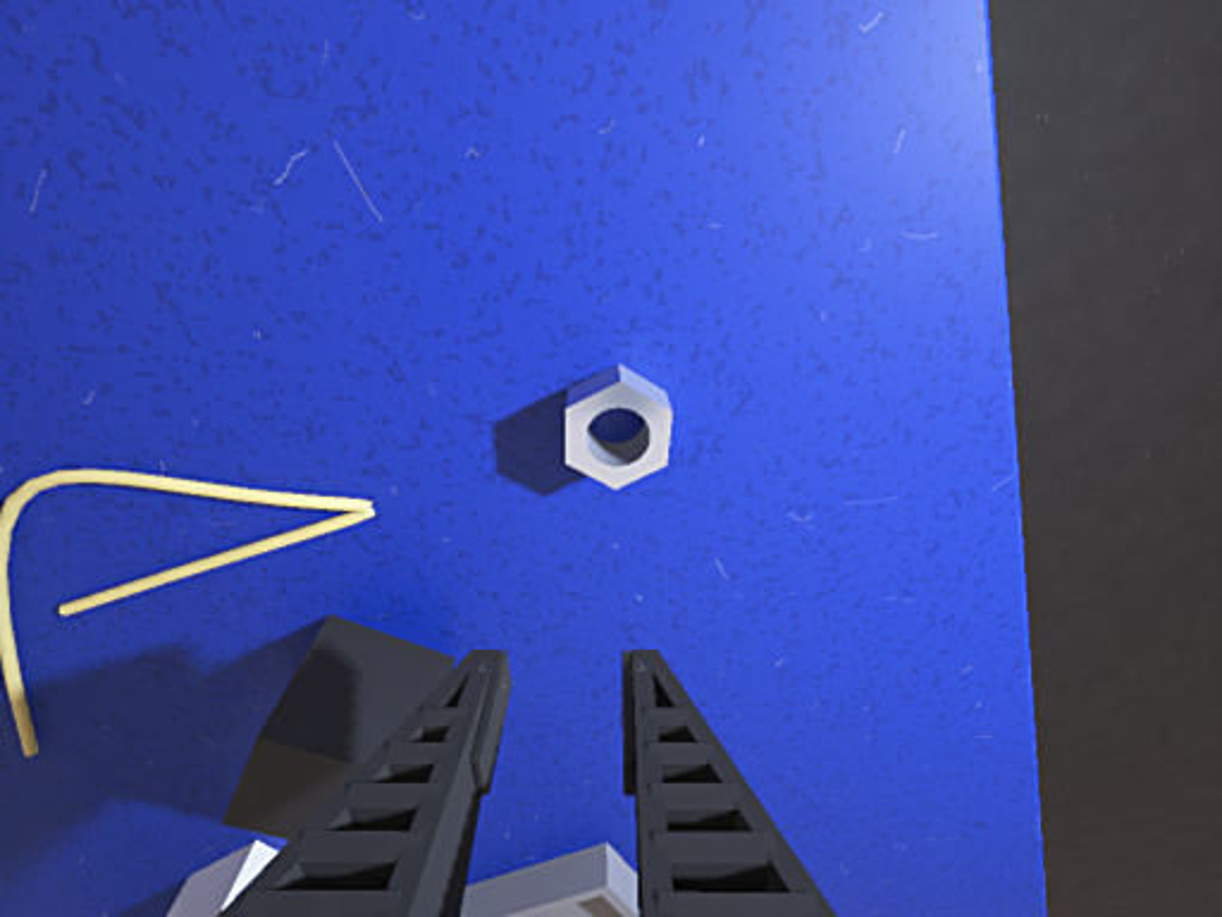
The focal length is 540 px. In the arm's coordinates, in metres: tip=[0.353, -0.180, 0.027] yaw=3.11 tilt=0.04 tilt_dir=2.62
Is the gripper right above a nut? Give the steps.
Nut: at (628, 452)
Where the gripper would land: (575, 491)
Offset right in the picture ~ 0.016 m
Offset up in the picture ~ 0.015 m
Picture right, in the arm's axes = (cos(yaw), sin(yaw)) = (cos(3.11), sin(3.11)) = (-1.000, 0.032)
Picture up, in the arm's axes = (-sin(yaw), cos(yaw)) = (-0.032, -1.000)
Move = offset right * picture right + offset up * picture up = 0.016 * (-1.000, 0.032) + 0.015 * (-0.032, -1.000) = (-0.016, -0.014) m
Target = tip + move = (0.353, -0.180) + (-0.016, -0.014) = (0.337, -0.194) m
Distance to move = sqrt((-0.016)**2 + (-0.014)**2) = 0.021 m
Lined up (within 0.02 m)? 0.021 >= 0.02, so no
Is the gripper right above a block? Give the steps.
Block: at (330, 722)
Where the gripper would land: (575, 491)
Offset right in the picture ~ -0.068 m
Offset up in the picture ~ -0.051 m
Picture right, in the arm's axes = (cos(yaw), sin(yaw)) = (cos(3.11), sin(3.11)) = (-1.000, 0.032)
Picture up, in the arm's axes = (-sin(yaw), cos(yaw)) = (-0.032, -1.000)
Move = offset right * picture right + offset up * picture up = -0.068 * (-1.000, 0.032) + (-0.051) * (-0.032, -1.000) = (0.070, 0.049) m
Target = tip + move = (0.353, -0.180) + (0.070, 0.049) = (0.423, -0.131) m
Distance to move = sqrt(0.070**2 + 0.049**2) = 0.085 m
Lined up (within 0.02 m)? 0.085 >= 0.02, so no
